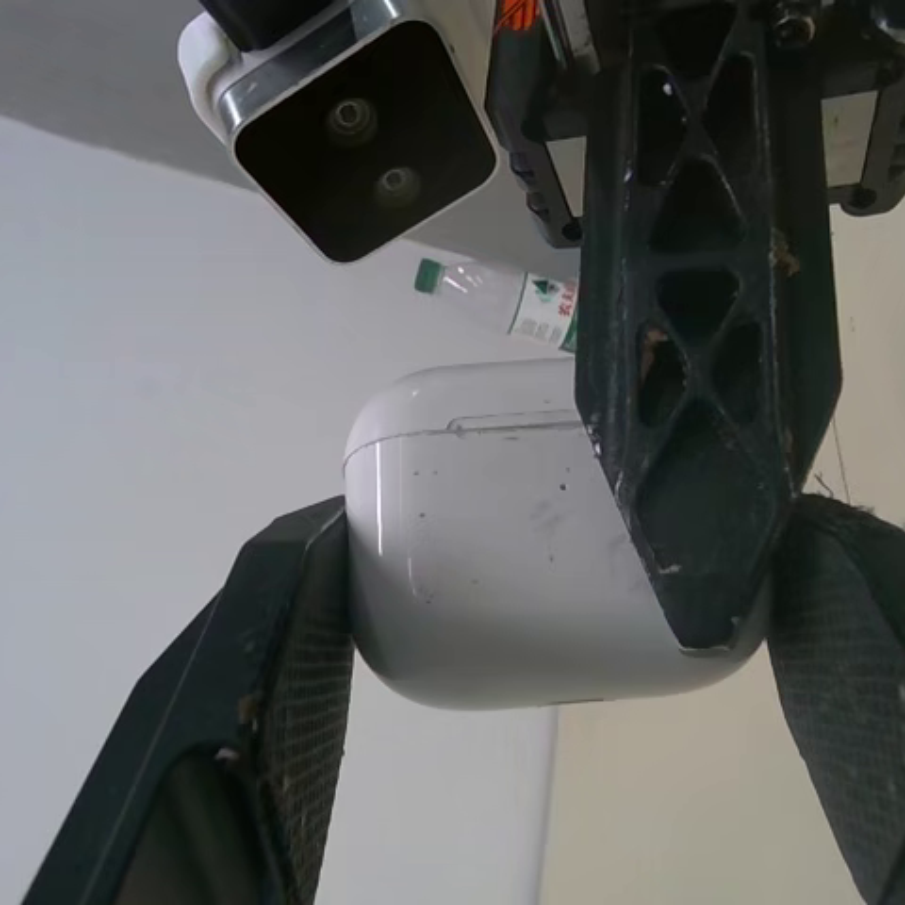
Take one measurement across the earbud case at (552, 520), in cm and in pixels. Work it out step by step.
Actual size ≈ 4.2 cm
Endpoints: (540, 361), (567, 703)
Size in pixels = √((567 - 540)² + (703 - 361)²) = 343 px
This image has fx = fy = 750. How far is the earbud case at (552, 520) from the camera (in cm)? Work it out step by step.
Distance from the camera = focal length × actual size / size in pixels = 750 × 4.2 / 343 = 9.2 cm
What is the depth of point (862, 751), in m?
0.07
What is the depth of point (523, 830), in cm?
58.4
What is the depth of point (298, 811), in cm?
6.7
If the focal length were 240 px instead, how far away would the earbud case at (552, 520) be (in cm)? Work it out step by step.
Distance from the camera = focal length × actual size / size in pixels = 240 × 4.2 / 343 = 2.9 cm
